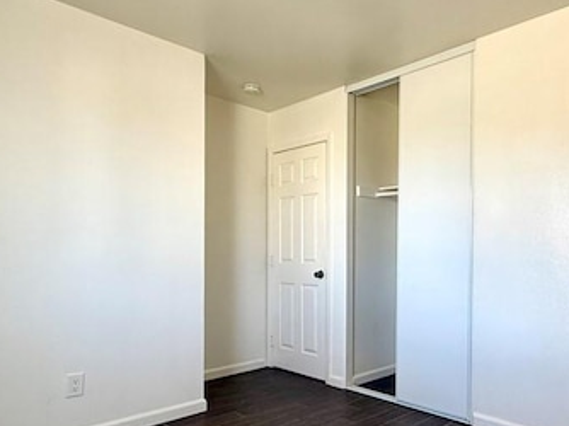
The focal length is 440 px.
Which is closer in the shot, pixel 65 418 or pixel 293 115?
pixel 65 418

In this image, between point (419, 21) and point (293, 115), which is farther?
point (293, 115)

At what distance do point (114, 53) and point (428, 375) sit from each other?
291 cm

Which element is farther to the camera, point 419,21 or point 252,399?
point 252,399

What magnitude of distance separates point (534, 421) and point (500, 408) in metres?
0.22

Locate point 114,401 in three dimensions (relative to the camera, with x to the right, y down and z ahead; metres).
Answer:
(-1.01, 1.19, 2.91)

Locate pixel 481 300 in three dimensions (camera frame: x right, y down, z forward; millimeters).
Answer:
(1260, 557, 2543)

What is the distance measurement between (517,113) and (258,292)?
9.67ft

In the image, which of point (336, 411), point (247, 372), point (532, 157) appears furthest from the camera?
point (247, 372)

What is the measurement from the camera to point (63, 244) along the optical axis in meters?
2.86

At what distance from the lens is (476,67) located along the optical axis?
9.01ft

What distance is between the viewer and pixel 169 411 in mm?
3072

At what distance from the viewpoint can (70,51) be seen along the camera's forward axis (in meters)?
3.00

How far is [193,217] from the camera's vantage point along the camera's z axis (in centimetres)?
335

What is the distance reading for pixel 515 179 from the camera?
8.01 ft

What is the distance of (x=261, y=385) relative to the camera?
3.79 metres

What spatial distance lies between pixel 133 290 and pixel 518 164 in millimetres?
2545

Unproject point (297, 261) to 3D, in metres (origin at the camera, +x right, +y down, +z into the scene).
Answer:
(0.16, 0.48, 4.21)

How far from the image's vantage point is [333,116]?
390 centimetres

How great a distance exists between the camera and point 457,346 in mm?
2698

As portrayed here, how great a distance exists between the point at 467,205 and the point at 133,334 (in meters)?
2.33

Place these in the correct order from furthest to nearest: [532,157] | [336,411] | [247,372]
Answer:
[247,372]
[336,411]
[532,157]

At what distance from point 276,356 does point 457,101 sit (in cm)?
294
